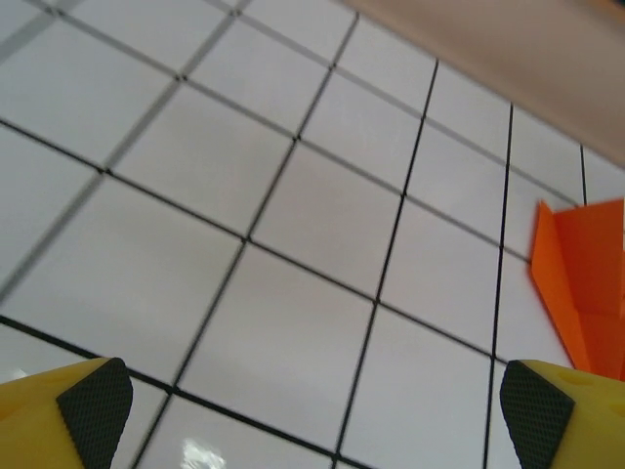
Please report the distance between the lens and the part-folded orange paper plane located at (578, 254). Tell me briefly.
Approximately 34.6 centimeters.

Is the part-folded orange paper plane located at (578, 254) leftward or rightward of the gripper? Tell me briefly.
For the part-folded orange paper plane located at (578, 254), it's right.

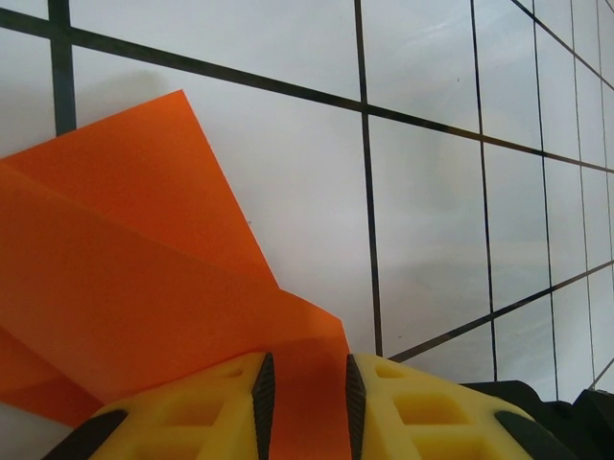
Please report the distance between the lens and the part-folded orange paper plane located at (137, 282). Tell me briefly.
Approximately 7.4 centimeters.

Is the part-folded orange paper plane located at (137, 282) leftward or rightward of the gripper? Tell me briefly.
For the part-folded orange paper plane located at (137, 282), it's left.

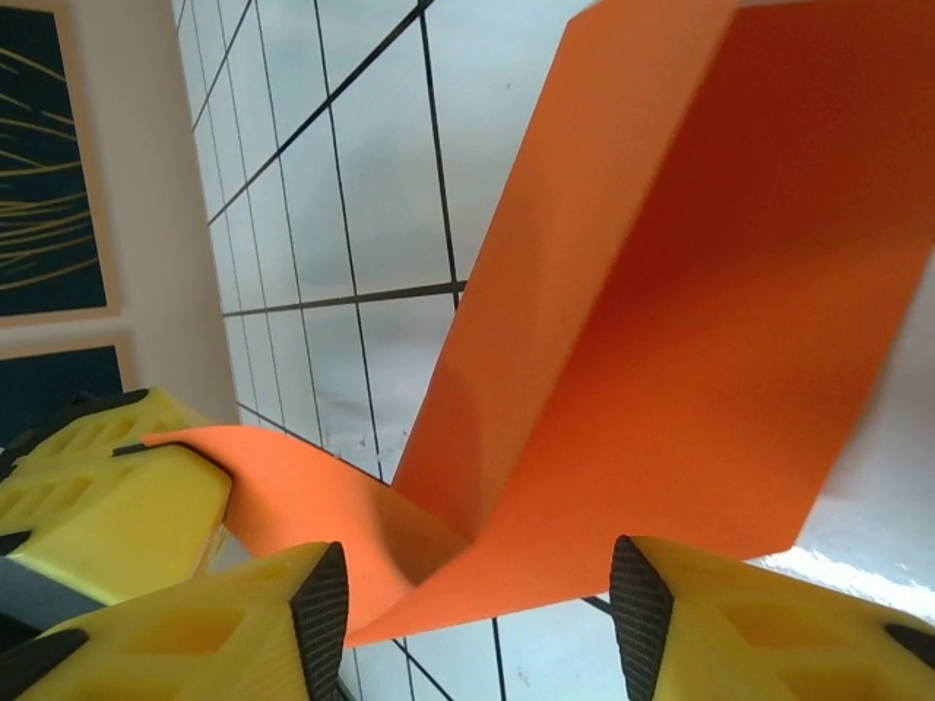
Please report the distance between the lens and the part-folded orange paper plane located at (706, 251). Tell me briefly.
Approximately 8.7 centimeters.

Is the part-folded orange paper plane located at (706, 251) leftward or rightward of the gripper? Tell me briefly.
For the part-folded orange paper plane located at (706, 251), it's right.

